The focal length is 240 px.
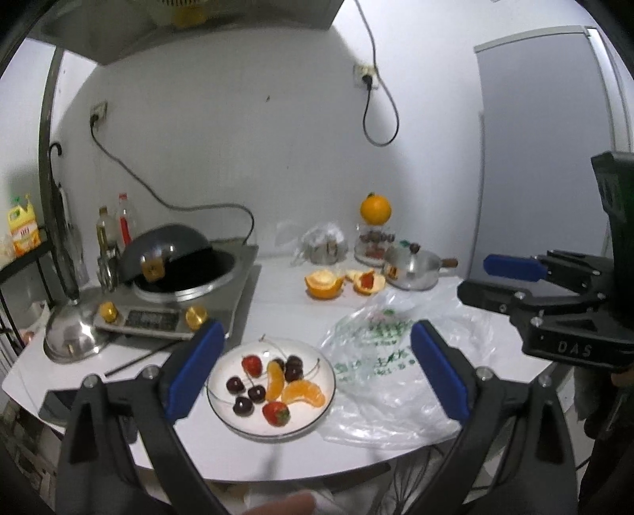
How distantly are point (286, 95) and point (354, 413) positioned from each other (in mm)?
833

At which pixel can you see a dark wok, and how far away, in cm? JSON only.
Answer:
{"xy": [174, 253], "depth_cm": 49.6}

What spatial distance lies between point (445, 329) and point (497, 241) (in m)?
0.435

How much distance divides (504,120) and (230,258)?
899mm

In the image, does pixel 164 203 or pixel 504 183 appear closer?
pixel 504 183

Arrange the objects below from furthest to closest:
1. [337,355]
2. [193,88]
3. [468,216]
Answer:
[468,216] → [193,88] → [337,355]

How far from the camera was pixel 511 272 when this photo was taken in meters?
0.146

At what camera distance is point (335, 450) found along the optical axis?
0.228 meters

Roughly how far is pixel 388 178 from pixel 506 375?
2.338 ft

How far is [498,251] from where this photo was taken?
2.035 ft

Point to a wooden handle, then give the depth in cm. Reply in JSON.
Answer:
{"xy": [449, 263], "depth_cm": 61.5}

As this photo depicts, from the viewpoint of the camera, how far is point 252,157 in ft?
2.326

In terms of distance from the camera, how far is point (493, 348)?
0.359 m

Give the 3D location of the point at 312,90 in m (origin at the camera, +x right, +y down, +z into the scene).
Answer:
(-0.012, -0.537, 0.658)

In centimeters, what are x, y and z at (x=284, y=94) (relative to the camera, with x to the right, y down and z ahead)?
(-10.1, -51.6, 65.0)

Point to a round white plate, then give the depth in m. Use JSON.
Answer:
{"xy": [222, 380], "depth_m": 0.313}

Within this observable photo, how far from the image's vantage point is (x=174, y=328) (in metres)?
0.351

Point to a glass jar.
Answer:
(370,247)

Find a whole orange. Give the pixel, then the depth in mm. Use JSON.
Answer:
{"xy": [375, 209], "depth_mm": 679}

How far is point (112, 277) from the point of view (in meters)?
0.558

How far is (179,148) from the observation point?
0.648 meters

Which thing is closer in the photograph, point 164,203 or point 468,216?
point 164,203

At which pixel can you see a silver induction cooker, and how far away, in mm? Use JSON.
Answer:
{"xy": [174, 313], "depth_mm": 377}
